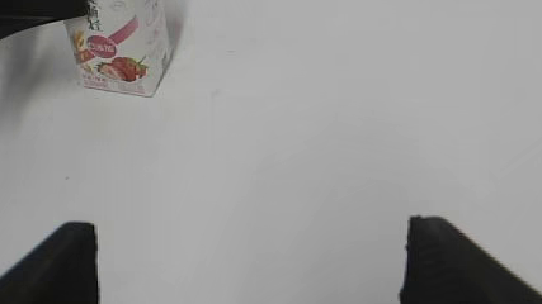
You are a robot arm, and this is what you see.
you're the gripper. is the bottle less than 10 cm from your fingertips?
1) No 2) Yes
Answer: 1)
